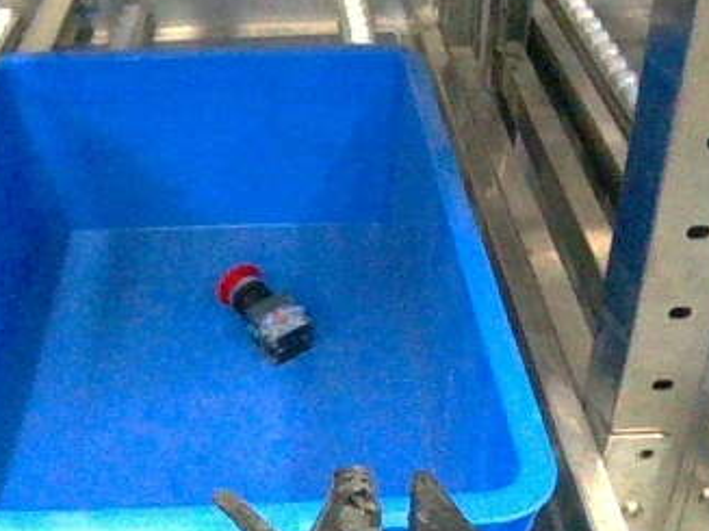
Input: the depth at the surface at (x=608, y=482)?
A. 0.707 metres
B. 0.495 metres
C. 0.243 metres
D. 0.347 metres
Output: B
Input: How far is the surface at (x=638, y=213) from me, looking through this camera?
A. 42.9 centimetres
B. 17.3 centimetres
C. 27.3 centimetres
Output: A
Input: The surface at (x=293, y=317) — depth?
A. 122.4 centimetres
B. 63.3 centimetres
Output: B
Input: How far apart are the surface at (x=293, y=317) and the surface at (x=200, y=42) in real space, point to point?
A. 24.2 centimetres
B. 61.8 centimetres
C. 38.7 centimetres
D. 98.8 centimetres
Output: B
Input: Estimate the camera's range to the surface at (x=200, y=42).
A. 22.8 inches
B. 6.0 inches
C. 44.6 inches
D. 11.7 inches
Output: C
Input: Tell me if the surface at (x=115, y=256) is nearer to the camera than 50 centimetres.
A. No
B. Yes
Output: A
